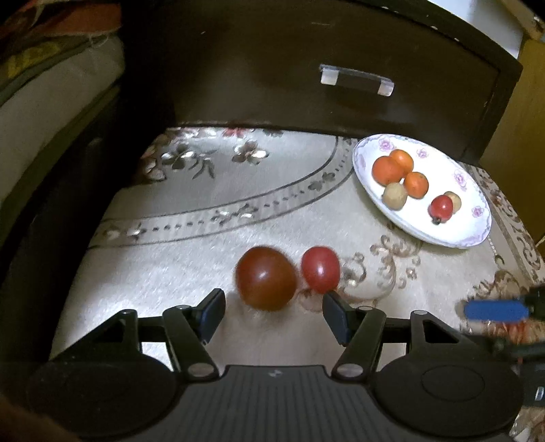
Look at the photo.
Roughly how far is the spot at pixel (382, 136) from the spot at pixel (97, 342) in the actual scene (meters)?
around 0.334 meters
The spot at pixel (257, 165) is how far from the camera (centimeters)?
around 26.9 centimeters
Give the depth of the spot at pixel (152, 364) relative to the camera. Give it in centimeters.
around 5.8 centimeters
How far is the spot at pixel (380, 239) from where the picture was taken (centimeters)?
around 22.1 centimeters
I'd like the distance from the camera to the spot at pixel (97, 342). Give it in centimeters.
around 6.4 centimeters
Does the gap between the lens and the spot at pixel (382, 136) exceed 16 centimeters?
yes
